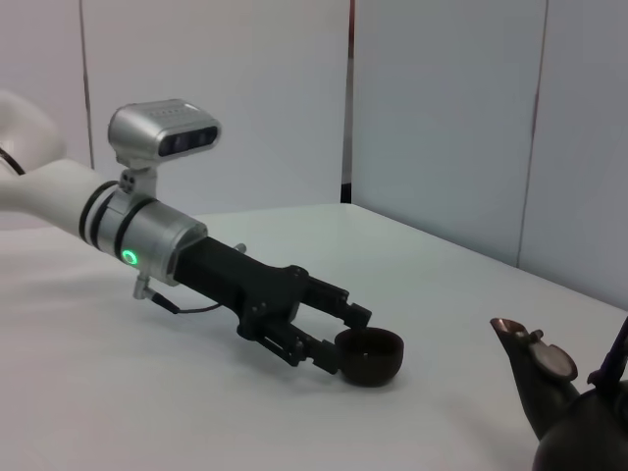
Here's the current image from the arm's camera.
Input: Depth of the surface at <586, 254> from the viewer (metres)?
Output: The depth is 0.629 metres.
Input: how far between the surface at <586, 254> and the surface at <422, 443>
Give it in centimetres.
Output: Straight line: 35.8 centimetres.
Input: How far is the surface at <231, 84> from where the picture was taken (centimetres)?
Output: Close to 87.0 centimetres.
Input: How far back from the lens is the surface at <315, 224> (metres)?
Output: Its depth is about 0.883 metres.
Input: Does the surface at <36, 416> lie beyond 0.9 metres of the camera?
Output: no
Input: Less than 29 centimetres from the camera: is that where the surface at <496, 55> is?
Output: no
